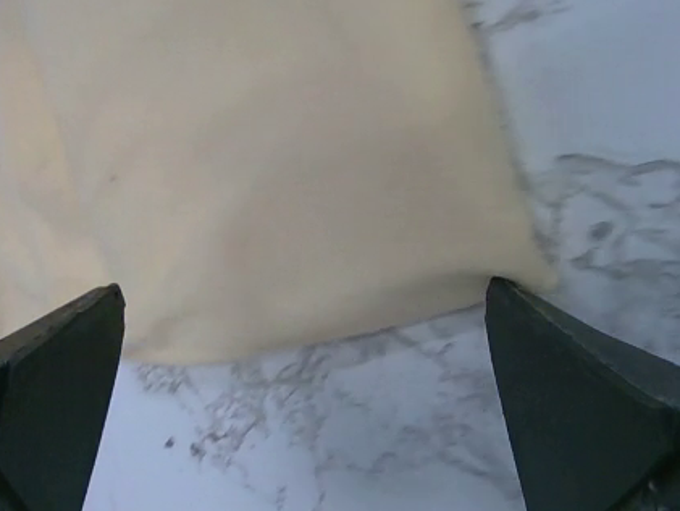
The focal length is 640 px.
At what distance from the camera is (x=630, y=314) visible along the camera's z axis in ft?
0.477

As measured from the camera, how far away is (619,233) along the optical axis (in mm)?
143

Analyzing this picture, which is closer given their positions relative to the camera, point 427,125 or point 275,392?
point 427,125

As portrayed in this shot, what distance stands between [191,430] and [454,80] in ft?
0.636

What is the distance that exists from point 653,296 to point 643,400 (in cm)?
6.5

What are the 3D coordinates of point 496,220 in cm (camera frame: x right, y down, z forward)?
(3.9, -0.9, 15.8)

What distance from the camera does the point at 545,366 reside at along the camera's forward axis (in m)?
0.116

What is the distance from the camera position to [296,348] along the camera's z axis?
0.717 feet

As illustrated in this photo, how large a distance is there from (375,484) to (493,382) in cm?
6.2

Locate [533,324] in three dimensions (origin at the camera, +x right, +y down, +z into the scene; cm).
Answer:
(3.6, 1.3, 12.2)

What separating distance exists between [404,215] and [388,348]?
0.153 feet

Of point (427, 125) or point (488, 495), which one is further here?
point (488, 495)

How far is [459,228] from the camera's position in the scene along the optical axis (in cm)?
16.2

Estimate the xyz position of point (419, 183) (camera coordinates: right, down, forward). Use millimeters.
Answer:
(20, -19, 163)

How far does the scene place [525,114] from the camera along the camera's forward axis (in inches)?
5.90

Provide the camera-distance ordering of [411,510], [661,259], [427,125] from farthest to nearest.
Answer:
1. [411,510]
2. [427,125]
3. [661,259]

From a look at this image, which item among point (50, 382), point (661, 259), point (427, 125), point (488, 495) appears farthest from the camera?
point (488, 495)

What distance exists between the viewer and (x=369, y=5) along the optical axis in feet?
0.519

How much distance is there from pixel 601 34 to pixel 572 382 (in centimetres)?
7.6

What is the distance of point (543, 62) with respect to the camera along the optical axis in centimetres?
14.4

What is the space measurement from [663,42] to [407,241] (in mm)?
74

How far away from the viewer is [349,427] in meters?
0.212

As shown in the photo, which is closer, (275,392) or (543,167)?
(543,167)
